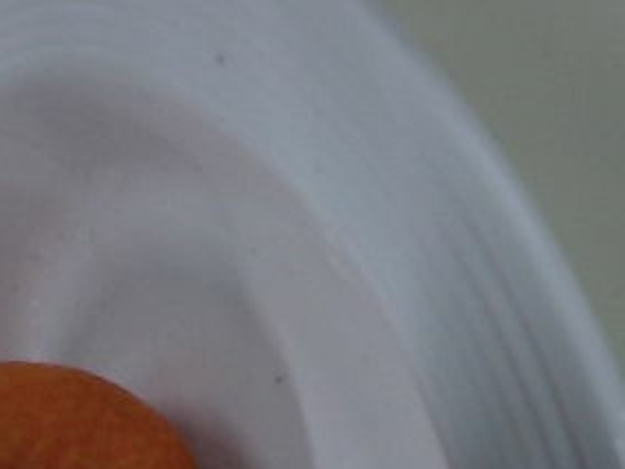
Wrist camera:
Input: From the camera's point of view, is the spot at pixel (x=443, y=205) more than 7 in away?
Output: nope
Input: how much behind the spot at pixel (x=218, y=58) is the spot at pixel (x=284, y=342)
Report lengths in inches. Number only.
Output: 1.4
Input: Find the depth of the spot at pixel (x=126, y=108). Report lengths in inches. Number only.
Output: 6.3
